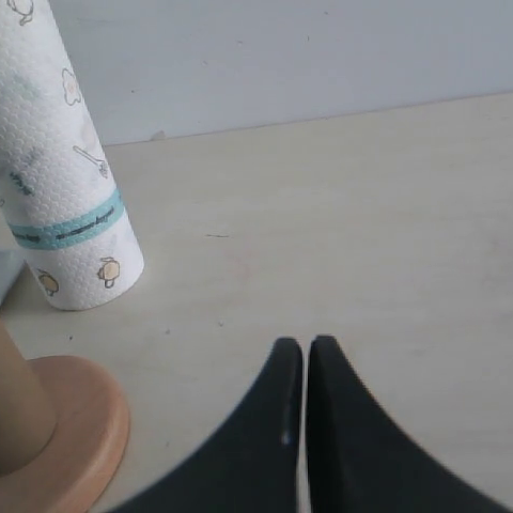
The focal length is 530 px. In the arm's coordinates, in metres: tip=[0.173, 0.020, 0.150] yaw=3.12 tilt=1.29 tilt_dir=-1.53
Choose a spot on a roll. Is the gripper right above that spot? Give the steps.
Roll: pixel (49, 182)
Where the gripper would land: below the image
Error right in the image ≈ -0.193 m
Error up in the image ≈ 0.241 m
Image right, in the arm's axes = (cos(yaw), sin(yaw)) = (cos(3.12), sin(3.12)) = (-1.000, 0.022)
Image up, in the arm's axes = (-sin(yaw), cos(yaw)) = (-0.022, -1.000)
Move = error right × image right + error up × image up = -0.193 × (-1.000, 0.022) + 0.241 × (-0.022, -1.000) = (0.188, -0.245) m
New position = tip + move = (0.173, 0.020) + (0.188, -0.245) = (0.361, -0.225) m
Distance to move = √(0.188² + (-0.245)²) = 0.309 m
Lined up (within 0.02 m)? 0.309 ≥ 0.02, so no
